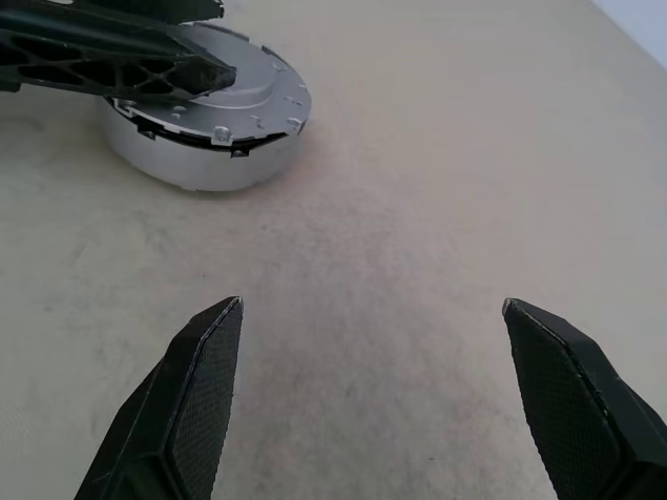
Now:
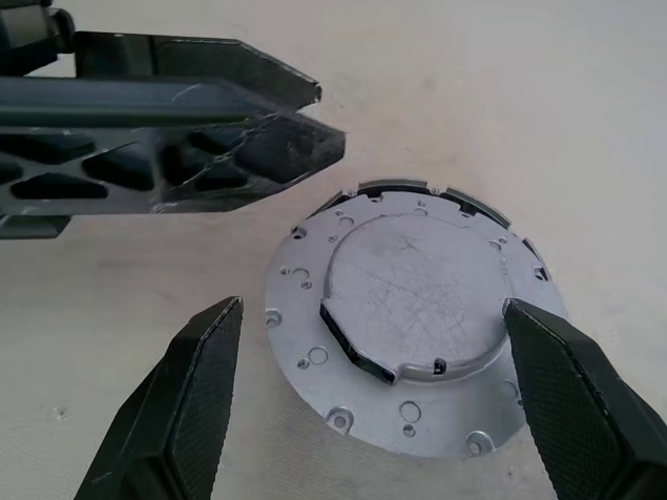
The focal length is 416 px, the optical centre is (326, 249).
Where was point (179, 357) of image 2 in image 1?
on the gripper
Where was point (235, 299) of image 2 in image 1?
on the gripper
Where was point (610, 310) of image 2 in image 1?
[354, 147]
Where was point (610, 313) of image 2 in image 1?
[354, 149]
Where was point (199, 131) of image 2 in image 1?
on the gripper
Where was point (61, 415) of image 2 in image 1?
out of view
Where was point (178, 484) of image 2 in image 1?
on the gripper
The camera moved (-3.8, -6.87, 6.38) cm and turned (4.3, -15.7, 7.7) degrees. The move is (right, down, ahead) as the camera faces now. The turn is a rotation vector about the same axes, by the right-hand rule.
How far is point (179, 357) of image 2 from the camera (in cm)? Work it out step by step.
In image 1: it moves with the camera, so can't triangulate
Depth ≈ 7.5 cm
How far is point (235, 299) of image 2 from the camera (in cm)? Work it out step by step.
In image 1: it moves with the camera, so can't triangulate
Depth ≈ 9.8 cm
